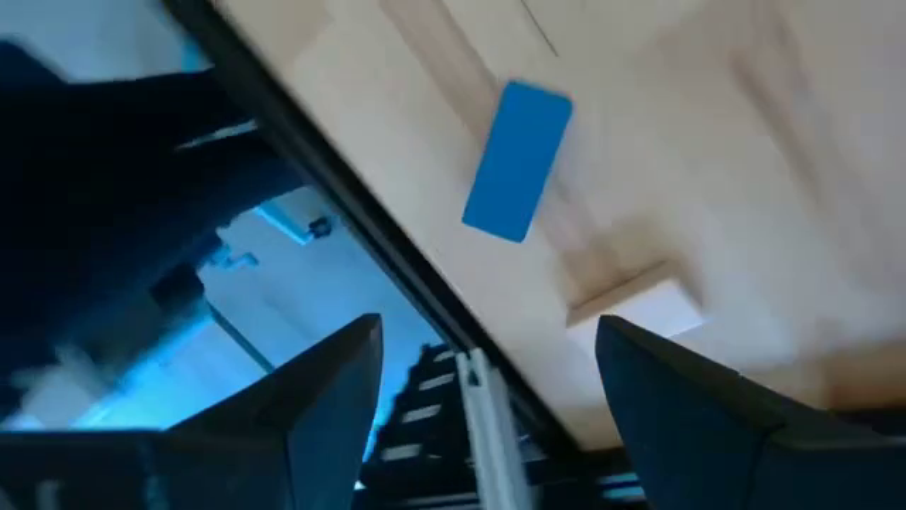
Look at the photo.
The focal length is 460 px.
Measured across, the deep blue rectangular block located at (532, 111) comes to 3 cm.
End to end, the deep blue rectangular block located at (532, 111) spans about 7 cm.
